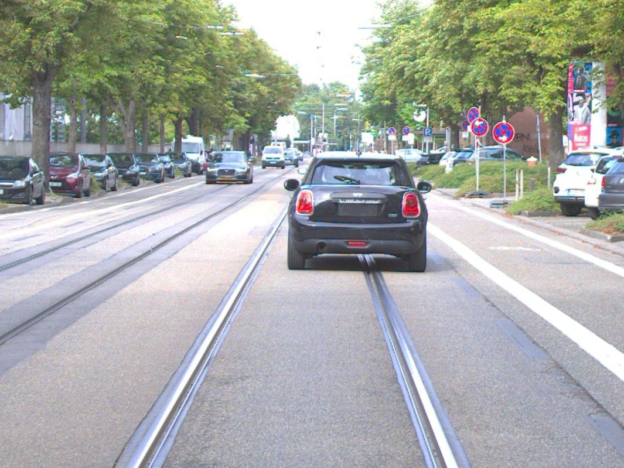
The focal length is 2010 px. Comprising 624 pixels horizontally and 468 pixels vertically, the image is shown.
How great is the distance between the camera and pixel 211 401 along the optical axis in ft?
38.7

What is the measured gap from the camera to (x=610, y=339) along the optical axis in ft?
52.0

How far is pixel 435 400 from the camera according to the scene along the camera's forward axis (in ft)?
40.1

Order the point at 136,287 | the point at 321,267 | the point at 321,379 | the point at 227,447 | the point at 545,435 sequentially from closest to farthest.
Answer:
1. the point at 227,447
2. the point at 545,435
3. the point at 321,379
4. the point at 136,287
5. the point at 321,267

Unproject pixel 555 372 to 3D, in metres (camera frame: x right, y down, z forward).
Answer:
(1.63, 0.93, 13.44)

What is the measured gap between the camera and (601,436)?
1044 centimetres

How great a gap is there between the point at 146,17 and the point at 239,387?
54970 mm

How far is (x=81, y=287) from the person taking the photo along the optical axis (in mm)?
20437

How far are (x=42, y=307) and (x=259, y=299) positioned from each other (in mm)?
2195

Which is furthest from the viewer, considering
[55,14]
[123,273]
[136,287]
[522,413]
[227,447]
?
[55,14]

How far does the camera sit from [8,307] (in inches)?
713

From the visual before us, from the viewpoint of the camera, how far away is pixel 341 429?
1062 cm

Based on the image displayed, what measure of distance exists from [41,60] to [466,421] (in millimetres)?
49951

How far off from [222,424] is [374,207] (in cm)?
1234

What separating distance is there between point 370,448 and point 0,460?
6.06 ft

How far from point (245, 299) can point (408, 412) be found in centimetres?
801

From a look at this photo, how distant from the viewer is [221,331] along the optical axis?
15.8 metres

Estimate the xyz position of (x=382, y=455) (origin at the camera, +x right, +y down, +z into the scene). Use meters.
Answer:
(0.34, 1.07, 9.78)

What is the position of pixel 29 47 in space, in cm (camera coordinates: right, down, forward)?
(-810, -534, 5788)

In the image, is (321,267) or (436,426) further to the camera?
(321,267)

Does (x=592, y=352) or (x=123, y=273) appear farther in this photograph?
(x=123, y=273)

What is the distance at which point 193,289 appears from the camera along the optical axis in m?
20.5

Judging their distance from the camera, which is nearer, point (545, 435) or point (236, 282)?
point (545, 435)
